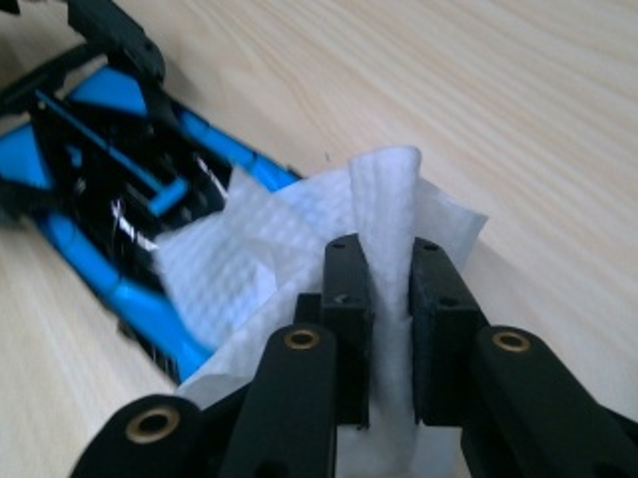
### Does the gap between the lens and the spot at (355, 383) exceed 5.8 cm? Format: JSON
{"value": true}

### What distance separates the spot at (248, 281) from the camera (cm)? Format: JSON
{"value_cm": 10.3}

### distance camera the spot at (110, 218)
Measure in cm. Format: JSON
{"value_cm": 13.0}

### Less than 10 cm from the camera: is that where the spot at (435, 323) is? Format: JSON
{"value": true}

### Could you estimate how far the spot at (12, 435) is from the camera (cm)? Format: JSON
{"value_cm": 12.6}

